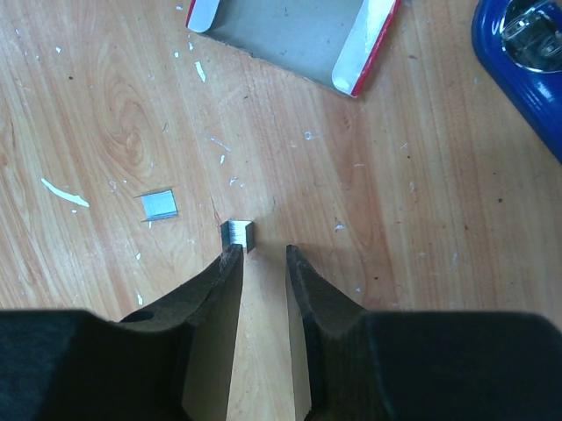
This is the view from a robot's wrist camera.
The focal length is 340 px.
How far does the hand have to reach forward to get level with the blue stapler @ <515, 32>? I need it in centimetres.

2.4 cm

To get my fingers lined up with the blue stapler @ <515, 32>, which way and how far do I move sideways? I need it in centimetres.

right by 7.8 cm

